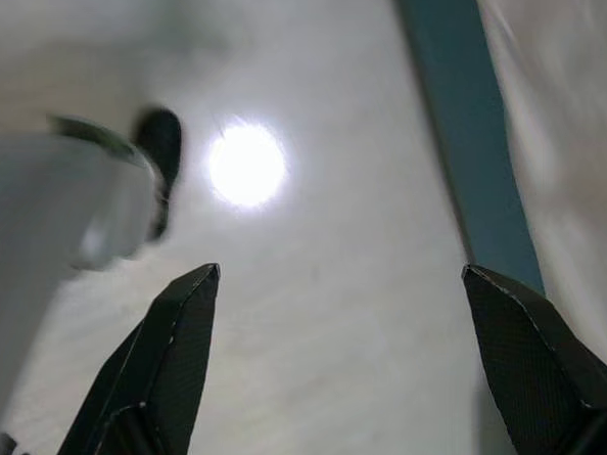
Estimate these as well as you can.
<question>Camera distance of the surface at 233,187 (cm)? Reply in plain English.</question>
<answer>The depth is 57.4 centimeters.</answer>
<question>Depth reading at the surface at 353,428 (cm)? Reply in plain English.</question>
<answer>I'd estimate 79.3 centimeters.</answer>
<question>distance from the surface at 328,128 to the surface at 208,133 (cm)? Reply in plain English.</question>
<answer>Looks like 16.1 centimeters.</answer>
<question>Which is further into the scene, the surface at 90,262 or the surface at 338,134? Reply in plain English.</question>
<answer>The surface at 338,134 is deeper.</answer>
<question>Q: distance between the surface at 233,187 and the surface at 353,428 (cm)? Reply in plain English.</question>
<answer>About 53.1 centimeters, straight-line.</answer>
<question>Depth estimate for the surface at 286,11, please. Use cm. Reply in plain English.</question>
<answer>Depth: 51.3 centimeters.</answer>
